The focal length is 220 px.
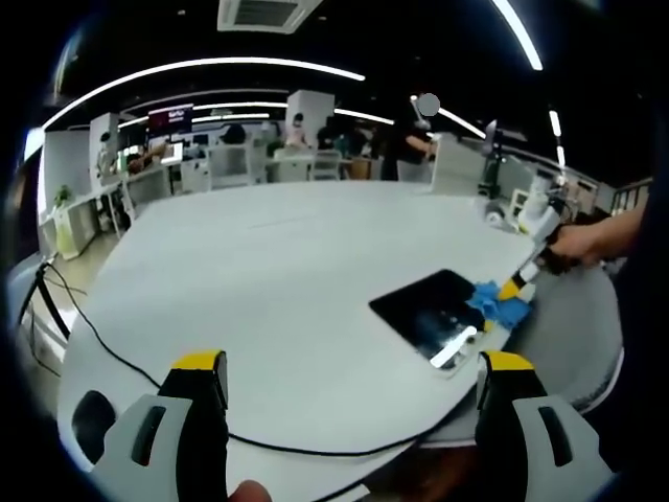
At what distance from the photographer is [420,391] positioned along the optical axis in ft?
0.663

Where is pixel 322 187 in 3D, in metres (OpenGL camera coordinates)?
(-0.114, 0.345, -1.099)

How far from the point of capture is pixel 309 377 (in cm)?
21.4

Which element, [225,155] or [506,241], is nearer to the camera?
[506,241]

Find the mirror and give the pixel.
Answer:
(429,309)

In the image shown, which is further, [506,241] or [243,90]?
[243,90]

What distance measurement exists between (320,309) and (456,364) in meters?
0.205

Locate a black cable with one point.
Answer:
(115, 356)

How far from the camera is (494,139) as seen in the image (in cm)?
158.4

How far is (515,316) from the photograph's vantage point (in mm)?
290

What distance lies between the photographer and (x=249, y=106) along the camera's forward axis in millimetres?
2716

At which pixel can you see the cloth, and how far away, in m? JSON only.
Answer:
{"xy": [500, 303], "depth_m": 0.316}

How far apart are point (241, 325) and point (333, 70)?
12.019ft

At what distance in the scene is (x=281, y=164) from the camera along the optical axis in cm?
278.0

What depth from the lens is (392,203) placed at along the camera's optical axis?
0.943 metres

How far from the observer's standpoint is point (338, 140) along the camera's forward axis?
3.438 metres

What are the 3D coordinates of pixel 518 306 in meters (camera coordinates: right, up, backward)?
(0.318, -0.095, -0.305)

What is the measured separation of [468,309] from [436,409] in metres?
0.203

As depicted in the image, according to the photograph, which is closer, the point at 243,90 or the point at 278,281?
the point at 278,281

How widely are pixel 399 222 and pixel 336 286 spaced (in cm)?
42.3
